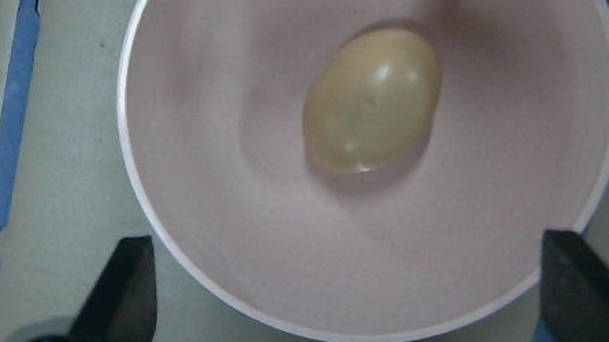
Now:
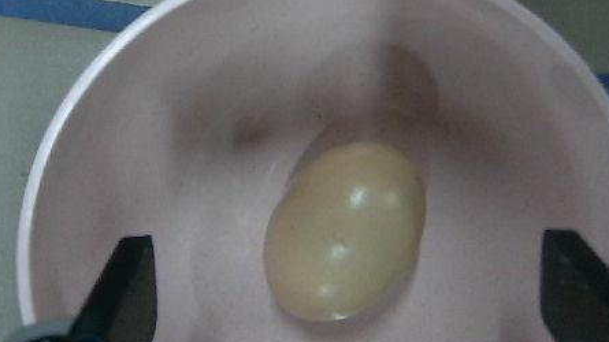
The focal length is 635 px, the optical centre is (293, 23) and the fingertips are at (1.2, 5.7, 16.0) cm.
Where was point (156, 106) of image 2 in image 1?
out of view
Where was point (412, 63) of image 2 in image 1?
out of view
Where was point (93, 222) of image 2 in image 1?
[167, 81]
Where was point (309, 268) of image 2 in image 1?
[338, 127]
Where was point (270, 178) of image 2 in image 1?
[310, 60]
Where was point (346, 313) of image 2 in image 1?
[367, 166]
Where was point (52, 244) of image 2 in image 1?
[134, 97]
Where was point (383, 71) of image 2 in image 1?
out of view
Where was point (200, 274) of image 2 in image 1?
[247, 133]
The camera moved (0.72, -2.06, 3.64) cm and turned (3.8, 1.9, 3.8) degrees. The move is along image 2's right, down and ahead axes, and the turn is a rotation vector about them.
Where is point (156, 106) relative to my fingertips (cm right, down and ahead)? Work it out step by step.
In image 1: out of view, so can't triangulate
Depth by eye ≈ 18.6 cm
Right of the camera = (x − centre x) × depth ÷ focal length = (156 − 293) × 18.6 ÷ 635 = -4.0 cm
Down from the camera = (y − centre y) × depth ÷ focal length = (106 − 23) × 18.6 ÷ 635 = 2.4 cm
From the fingertips = (right, down, depth) − fingertips = (-4.0, 2.4, 18.6) − (1.2, 5.7, 16.0) = (-5.2, -3.3, 2.6) cm
Between the fingers? no
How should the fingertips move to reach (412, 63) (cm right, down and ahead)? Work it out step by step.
In image 1: out of view, so can't triangulate
Depth by eye ≈ 19.8 cm
Right of the camera = (x − centre x) × depth ÷ focal length = (412 − 293) × 19.8 ÷ 635 = 3.7 cm
Down from the camera = (y − centre y) × depth ÷ focal length = (63 − 23) × 19.8 ÷ 635 = 1.2 cm
From the fingertips = (right, down, depth) − fingertips = (3.7, 1.2, 19.8) − (1.2, 5.7, 16.0) = (2.5, -4.5, 3.8) cm
Between the fingers? no
